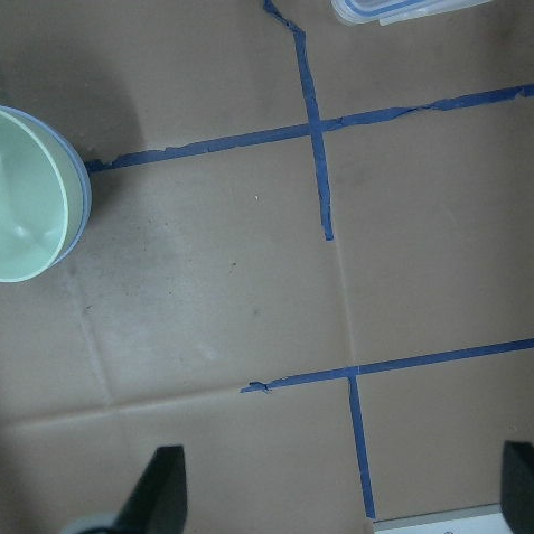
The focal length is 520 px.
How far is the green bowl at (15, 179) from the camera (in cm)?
41.0
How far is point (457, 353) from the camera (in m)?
0.512
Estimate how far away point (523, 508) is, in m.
0.132
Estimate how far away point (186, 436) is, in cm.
53.6
